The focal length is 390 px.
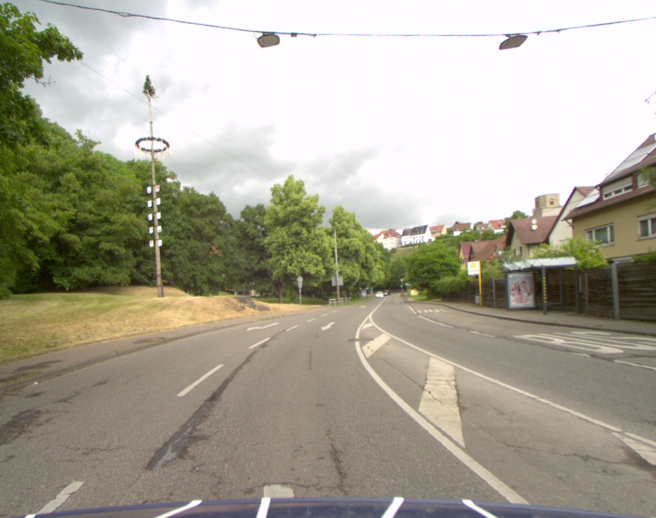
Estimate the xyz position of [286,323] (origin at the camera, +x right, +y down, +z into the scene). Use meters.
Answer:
(-2.50, 3.74, 22.20)

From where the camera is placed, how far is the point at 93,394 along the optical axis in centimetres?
633

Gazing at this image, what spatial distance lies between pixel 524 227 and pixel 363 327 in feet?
139

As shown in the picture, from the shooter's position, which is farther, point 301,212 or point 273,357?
point 301,212

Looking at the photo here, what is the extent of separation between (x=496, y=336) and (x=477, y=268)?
17.6m

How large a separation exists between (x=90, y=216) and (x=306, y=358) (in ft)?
105

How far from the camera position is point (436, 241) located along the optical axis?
53.7 meters

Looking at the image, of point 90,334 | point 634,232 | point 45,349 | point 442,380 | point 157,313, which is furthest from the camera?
point 634,232

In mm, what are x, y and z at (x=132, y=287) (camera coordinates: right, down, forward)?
(-21961, 3054, 40874)

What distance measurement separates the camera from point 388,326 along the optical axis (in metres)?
19.4

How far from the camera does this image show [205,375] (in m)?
8.05

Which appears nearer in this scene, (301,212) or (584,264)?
(584,264)

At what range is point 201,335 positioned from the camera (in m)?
15.9

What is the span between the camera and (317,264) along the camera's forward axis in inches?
1744

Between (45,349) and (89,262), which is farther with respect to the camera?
(89,262)

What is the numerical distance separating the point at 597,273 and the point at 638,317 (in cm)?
312

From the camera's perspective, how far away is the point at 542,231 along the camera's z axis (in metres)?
53.2

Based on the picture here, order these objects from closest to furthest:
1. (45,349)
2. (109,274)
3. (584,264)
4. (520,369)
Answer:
(520,369), (45,349), (584,264), (109,274)

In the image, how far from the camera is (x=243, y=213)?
210ft

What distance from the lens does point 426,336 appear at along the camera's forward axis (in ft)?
49.7

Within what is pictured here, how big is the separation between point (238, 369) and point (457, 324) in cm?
1416

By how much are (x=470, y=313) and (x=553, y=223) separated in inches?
1335

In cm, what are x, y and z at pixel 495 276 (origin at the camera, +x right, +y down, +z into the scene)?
(1096, 134, 2884)
